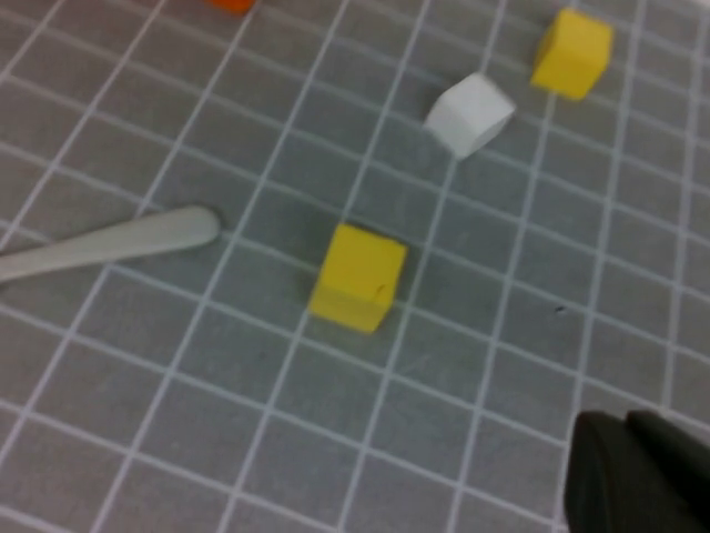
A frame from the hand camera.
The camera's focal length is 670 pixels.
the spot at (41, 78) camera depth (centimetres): 35.4
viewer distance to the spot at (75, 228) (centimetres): 32.5
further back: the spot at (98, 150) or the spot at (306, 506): spot at (98, 150)
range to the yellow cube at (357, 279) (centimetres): 30.8
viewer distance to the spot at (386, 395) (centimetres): 32.6
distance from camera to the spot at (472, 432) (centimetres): 32.8
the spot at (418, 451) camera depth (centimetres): 31.9
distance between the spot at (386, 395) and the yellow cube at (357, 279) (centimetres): 6.1
